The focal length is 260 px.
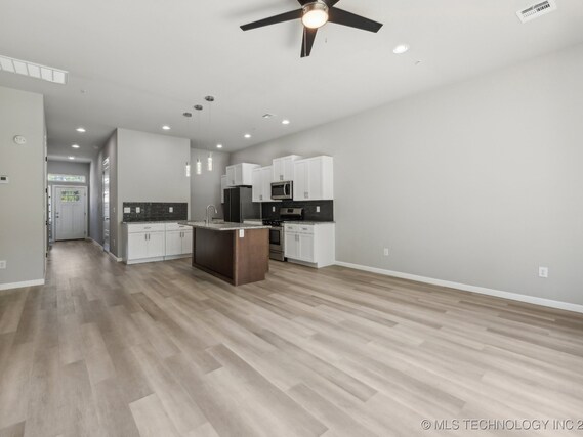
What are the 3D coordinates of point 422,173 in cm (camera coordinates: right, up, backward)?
(208, 72, -434)

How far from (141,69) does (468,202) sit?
4.77 m

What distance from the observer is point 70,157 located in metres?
8.44

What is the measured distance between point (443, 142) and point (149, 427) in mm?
4674

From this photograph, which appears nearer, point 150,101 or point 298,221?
point 150,101

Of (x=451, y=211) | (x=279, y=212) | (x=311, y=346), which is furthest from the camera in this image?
(x=279, y=212)

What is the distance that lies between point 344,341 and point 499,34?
3.53 meters

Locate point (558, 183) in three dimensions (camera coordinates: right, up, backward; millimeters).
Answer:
(3087, 404, -3235)

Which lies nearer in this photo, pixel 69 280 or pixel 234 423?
pixel 234 423

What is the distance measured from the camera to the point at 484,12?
258 centimetres

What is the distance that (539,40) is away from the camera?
3.04 meters

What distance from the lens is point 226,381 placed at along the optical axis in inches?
71.0

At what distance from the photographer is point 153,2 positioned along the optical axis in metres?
2.28

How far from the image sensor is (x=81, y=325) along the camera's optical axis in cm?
258

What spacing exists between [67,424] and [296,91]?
4370mm

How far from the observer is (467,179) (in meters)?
3.89

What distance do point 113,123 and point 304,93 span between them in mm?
4032

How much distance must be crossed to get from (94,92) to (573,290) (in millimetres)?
6817

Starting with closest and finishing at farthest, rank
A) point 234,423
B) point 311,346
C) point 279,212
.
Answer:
point 234,423 → point 311,346 → point 279,212

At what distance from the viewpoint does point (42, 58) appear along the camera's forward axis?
9.82 ft

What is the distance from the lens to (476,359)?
85.0 inches

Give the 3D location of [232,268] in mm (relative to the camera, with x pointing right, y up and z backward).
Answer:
(-940, -784, -4094)

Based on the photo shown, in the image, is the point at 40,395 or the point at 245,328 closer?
the point at 40,395
